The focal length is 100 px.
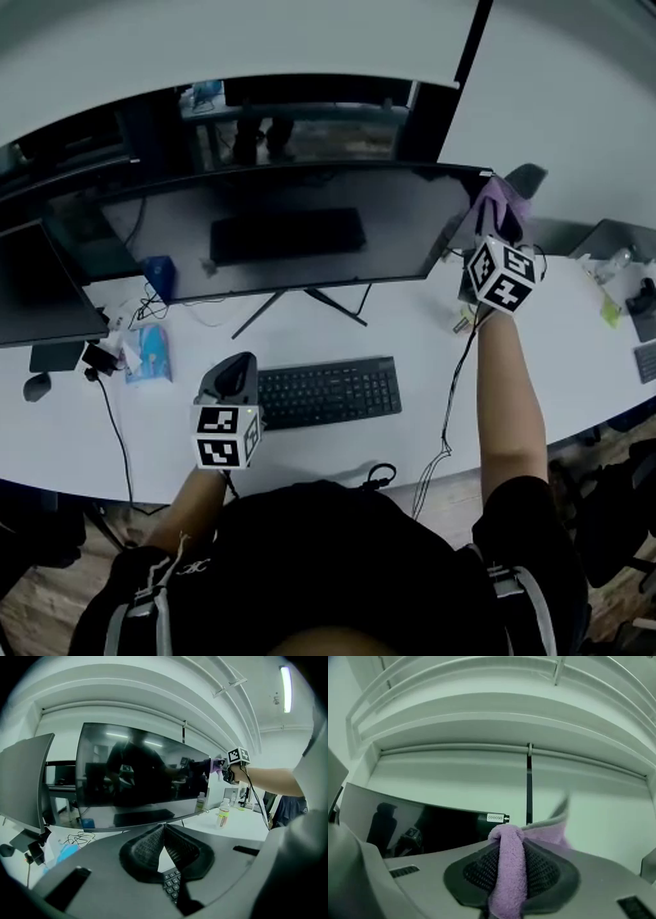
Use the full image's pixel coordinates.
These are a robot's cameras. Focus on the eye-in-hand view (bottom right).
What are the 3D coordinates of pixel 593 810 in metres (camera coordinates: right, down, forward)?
(0.663, 0.160, 0.468)

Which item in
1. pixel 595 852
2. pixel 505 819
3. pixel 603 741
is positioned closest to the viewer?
pixel 505 819

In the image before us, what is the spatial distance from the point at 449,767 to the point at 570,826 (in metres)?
0.90

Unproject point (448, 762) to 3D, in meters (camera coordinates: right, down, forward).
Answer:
(-0.338, -0.185, 0.772)

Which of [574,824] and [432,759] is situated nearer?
[574,824]

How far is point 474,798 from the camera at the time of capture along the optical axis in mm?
621

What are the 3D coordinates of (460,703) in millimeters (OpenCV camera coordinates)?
(-280, -658, 691)

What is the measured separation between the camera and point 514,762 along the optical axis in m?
0.70

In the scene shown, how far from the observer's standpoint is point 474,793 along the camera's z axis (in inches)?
24.99

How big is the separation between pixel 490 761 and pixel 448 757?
1.132 feet

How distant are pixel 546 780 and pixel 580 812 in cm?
31.4

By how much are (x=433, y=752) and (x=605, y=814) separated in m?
1.46

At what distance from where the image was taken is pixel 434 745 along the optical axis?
83.0cm

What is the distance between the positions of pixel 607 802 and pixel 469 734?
1.18 m

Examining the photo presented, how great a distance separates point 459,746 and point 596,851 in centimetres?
122.8

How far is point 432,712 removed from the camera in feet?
2.53

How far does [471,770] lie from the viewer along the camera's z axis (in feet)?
2.35

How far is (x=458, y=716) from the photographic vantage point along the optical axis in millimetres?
667

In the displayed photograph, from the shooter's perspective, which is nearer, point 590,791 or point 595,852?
point 595,852

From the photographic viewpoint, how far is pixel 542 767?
2.167 ft

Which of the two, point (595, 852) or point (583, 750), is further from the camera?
point (583, 750)

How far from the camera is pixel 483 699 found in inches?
25.46

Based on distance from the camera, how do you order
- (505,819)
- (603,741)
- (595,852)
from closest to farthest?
(505,819)
(595,852)
(603,741)
